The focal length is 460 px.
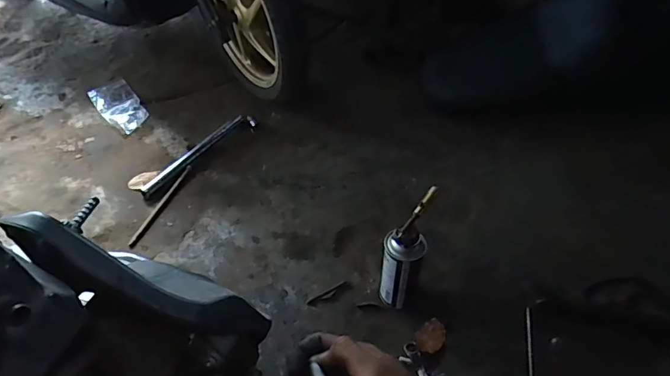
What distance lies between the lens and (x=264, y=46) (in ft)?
3.666

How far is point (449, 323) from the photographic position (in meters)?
0.818

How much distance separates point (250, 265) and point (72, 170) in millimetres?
550

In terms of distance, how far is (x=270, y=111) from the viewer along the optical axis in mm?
1244

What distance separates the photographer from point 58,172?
1.085 metres

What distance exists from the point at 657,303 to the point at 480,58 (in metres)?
0.714

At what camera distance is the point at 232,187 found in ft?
3.502

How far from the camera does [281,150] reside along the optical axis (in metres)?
1.166

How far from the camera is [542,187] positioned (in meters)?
1.013

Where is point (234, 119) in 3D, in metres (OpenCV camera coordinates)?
(-0.266, -0.181, 1.199)

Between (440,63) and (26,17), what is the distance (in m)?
1.495

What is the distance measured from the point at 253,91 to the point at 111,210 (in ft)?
1.647

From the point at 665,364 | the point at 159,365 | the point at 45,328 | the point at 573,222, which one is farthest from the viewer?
the point at 573,222

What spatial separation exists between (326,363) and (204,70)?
137.1cm

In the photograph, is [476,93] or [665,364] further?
[476,93]

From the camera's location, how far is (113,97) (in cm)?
128.7

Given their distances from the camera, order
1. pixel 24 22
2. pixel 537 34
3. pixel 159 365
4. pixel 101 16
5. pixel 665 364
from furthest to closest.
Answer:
pixel 24 22 > pixel 101 16 > pixel 537 34 > pixel 665 364 > pixel 159 365

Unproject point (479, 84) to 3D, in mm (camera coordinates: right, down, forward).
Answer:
(378, -273, 1266)

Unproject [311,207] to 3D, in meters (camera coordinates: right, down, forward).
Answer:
(-0.055, 0.045, 1.025)

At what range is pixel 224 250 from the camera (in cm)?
94.6

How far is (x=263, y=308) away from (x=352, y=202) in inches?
12.24

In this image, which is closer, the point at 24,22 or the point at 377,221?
the point at 377,221

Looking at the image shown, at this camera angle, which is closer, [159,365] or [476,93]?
[159,365]
